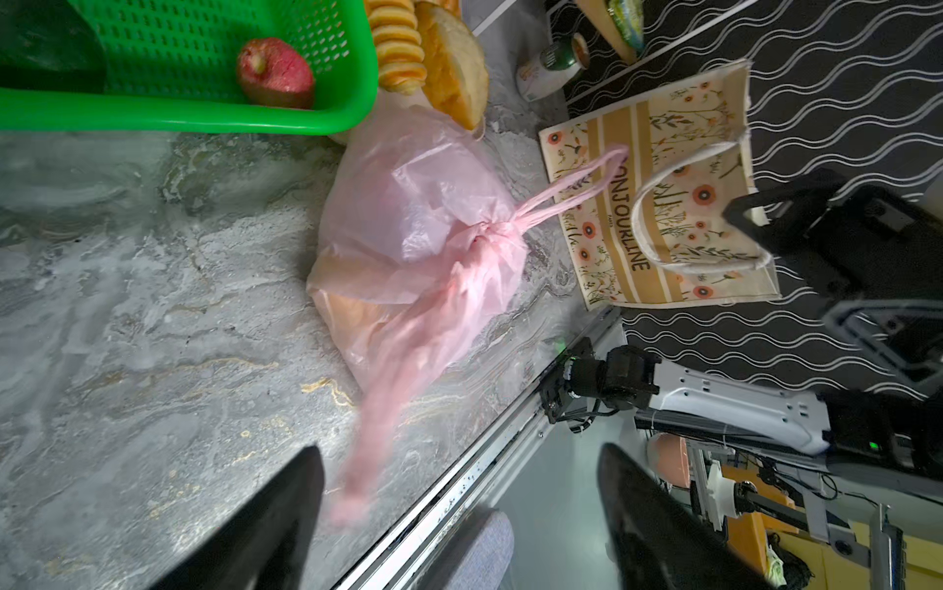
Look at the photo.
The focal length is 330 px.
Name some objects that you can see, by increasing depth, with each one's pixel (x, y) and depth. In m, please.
- pink plastic bag: [422, 244]; 0.246 m
- green plastic basket: [171, 64]; 0.253 m
- red apple: [270, 73]; 0.260 m
- bread loaf: [393, 23]; 0.371 m
- bread loaf: [457, 85]; 0.422 m
- floral paper bag: [684, 222]; 0.507 m
- white can: [547, 72]; 0.556 m

